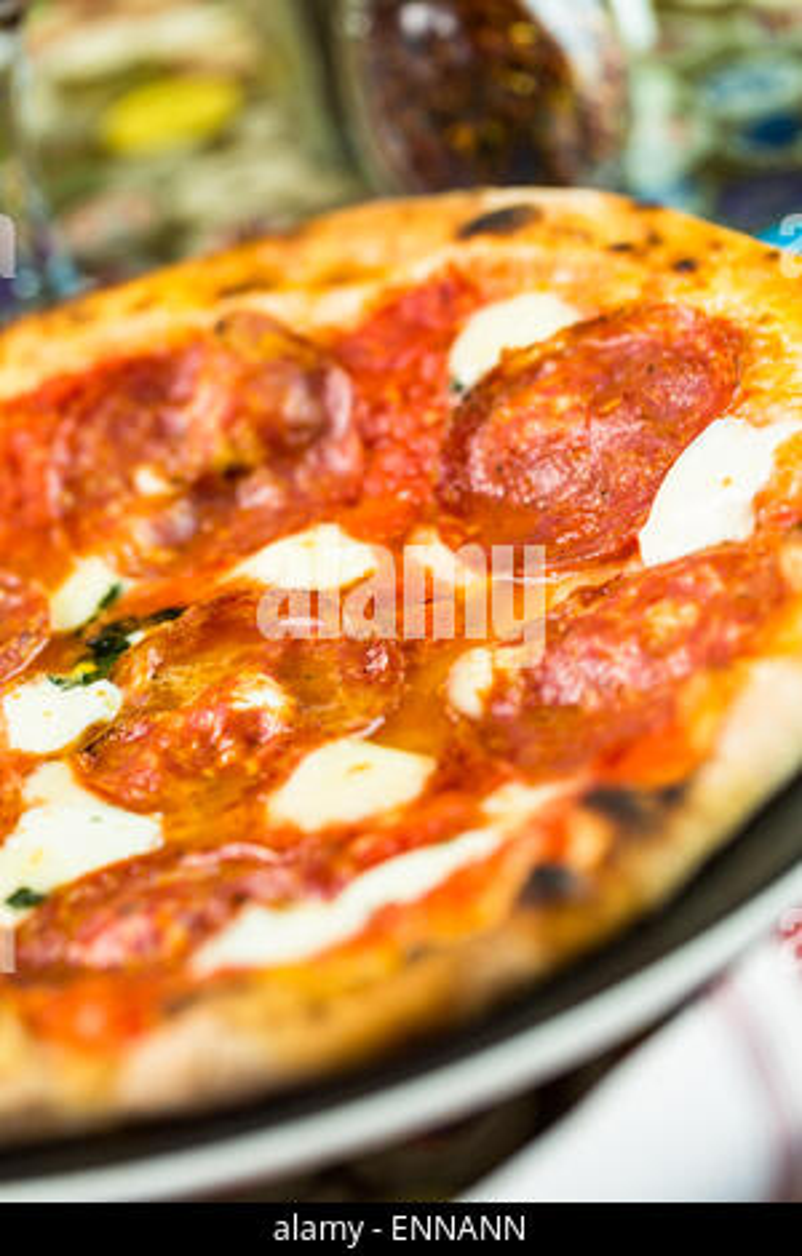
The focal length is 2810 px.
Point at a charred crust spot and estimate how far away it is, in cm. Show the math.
Location: (634, 805)
Edge pixels: (586, 805), (680, 803)
Size in pixels = √((680 - 586)² + (805 - 803)²) = 94 px
Actual size ≈ 1.7 cm
Distance from the camera = focal length × actual size / size in pixels = 2810 × 1.7 / 94 = 50.8 cm
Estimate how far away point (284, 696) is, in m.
0.602
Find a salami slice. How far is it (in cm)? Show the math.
Location: (231, 704)
Edge pixels: (81, 754), (399, 650)
Size in pixels = √((399 - 81)² + (754 - 650)²) = 335 px
Actual size ≈ 7.2 cm
Distance from the camera = focal length × actual size / size in pixels = 2810 × 7.2 / 335 = 60.4 cm
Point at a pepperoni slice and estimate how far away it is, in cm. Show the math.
Location: (209, 891)
Edge pixels: (17, 950), (471, 811)
Size in pixels = √((471 - 17)² + (950 - 811)²) = 475 px
Actual size ≈ 9.2 cm
Distance from the camera = focal length × actual size / size in pixels = 2810 × 9.2 / 475 = 54.4 cm
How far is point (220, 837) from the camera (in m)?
0.565
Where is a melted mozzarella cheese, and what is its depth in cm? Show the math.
Location: (367, 893)
Edge pixels: (199, 971), (562, 789)
Size in pixels = √((562 - 199)² + (971 - 789)²) = 406 px
Actual size ≈ 7.5 cm
Distance from the camera = focal length × actual size / size in pixels = 2810 × 7.5 / 406 = 51.9 cm
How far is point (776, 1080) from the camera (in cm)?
52.2
